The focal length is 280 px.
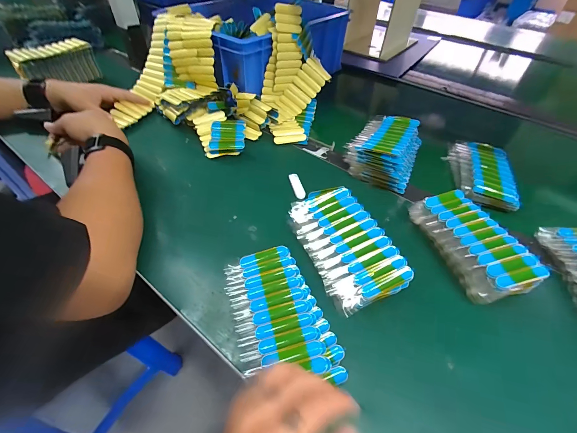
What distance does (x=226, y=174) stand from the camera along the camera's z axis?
21.07 inches

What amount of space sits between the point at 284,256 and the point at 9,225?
1.505 feet

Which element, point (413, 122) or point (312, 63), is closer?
point (413, 122)

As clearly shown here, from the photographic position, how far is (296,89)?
25.08 inches

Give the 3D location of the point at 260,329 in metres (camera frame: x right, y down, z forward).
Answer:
(-0.030, 0.122, 0.305)

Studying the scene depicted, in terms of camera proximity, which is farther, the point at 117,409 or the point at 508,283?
the point at 117,409

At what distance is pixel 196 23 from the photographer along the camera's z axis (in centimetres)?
56.9

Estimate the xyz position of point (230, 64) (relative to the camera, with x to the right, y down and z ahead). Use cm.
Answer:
(-11.8, -31.3, 58.1)

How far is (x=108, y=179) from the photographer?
379 mm

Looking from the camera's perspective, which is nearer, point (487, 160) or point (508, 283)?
point (508, 283)

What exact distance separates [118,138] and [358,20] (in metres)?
0.89

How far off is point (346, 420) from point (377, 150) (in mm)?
375

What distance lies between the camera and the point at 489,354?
1.009ft

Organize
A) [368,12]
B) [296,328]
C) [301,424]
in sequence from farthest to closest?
[368,12], [296,328], [301,424]

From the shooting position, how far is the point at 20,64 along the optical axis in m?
0.60

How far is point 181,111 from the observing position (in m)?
0.56

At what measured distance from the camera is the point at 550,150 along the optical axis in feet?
5.66

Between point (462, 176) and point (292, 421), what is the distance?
18.48 inches

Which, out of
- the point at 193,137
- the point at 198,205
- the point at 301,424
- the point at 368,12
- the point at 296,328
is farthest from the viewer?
the point at 368,12

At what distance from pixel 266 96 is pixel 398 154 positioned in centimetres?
32.6

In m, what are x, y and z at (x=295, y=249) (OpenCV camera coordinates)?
(0.009, 0.046, 0.391)

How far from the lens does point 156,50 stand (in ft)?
2.07

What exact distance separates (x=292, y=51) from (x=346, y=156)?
28.0 cm
